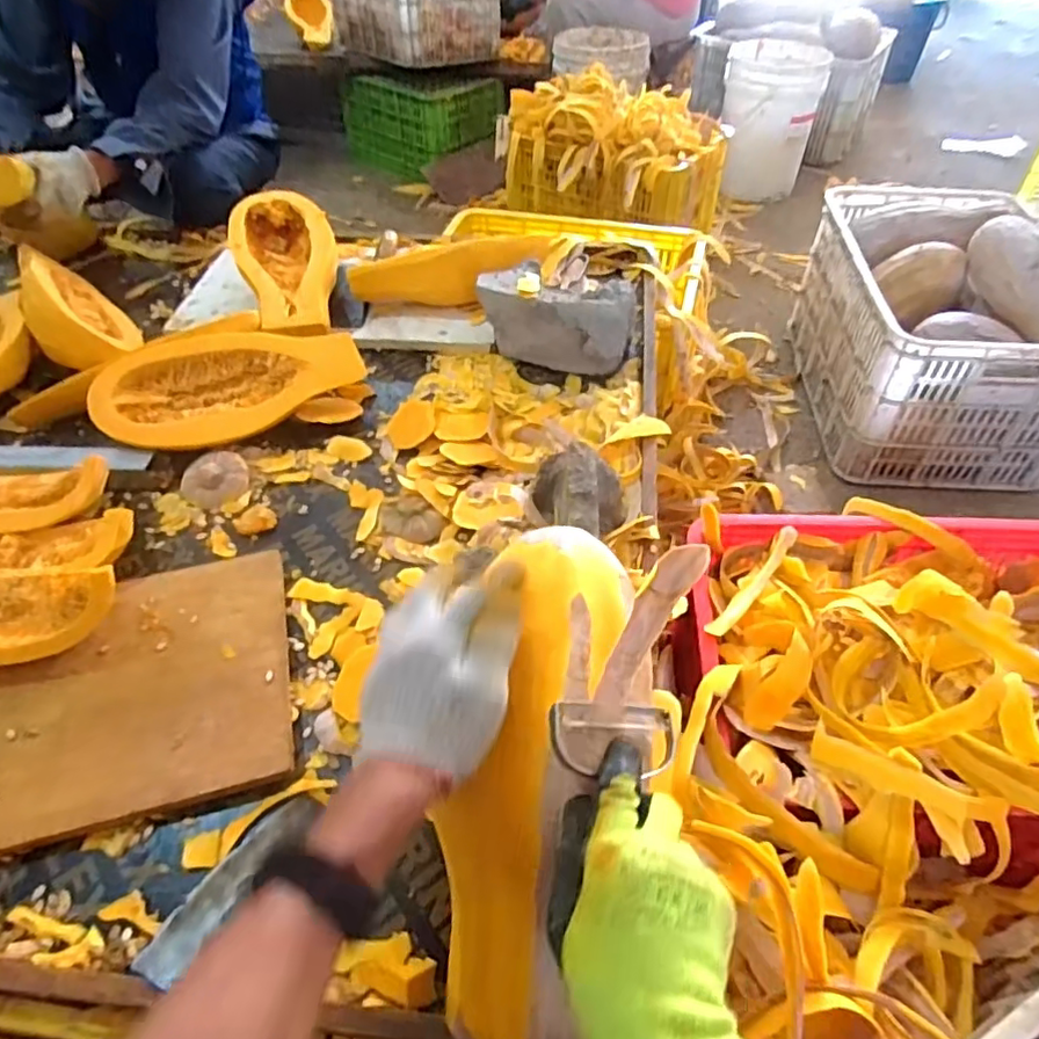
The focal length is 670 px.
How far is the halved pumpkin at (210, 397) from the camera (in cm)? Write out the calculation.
Endpoints: (87, 392), (364, 378)
Physical span ≈ 39.4 cm
Apparent span = √((364 − 87)² + (392 − 378)²) = 277 px
Depth = focal length × physical span ÷ apparent span = 670 × 39.4 ÷ 277 = 95.3 cm
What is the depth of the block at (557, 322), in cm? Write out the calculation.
Endpoints: (475, 290), (639, 312)
Physical span ≈ 25.3 cm
Apparent span = √((639 − 475)² + (312 − 290)²) = 165 px
Depth = focal length × physical span ÷ apparent span = 670 × 25.3 ÷ 165 = 102.7 cm
